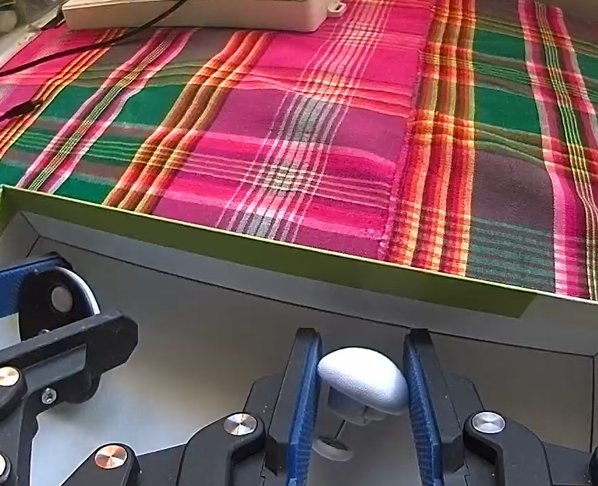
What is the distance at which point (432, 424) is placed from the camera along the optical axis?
0.078m

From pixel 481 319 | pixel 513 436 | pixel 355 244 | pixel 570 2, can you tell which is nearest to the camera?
pixel 513 436

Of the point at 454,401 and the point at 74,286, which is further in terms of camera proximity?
the point at 74,286

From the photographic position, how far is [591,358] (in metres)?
0.116

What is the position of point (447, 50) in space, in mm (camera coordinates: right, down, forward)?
(89, -120, 237)

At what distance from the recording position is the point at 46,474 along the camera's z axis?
11.6 cm

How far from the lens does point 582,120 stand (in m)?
0.192

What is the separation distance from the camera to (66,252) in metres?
0.169

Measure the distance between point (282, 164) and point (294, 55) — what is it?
0.093 meters

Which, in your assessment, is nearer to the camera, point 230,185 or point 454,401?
point 454,401

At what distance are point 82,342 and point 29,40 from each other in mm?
399

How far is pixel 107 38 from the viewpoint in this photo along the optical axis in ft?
0.980

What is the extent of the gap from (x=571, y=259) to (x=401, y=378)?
0.094m

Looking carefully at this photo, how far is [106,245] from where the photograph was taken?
155mm

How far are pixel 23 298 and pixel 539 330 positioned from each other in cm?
17.1

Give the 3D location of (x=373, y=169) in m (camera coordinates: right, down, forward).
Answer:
(0.032, -0.032, 0.180)

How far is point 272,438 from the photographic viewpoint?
7.7 cm

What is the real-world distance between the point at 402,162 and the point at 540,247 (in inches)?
2.73

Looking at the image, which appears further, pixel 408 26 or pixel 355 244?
pixel 408 26

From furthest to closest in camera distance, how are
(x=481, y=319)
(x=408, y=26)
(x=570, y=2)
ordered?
(x=570, y=2), (x=408, y=26), (x=481, y=319)

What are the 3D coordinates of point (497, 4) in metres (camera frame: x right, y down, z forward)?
(0.153, -0.192, 0.278)

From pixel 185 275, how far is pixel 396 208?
0.280 ft

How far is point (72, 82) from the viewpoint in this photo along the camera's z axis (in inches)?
10.31
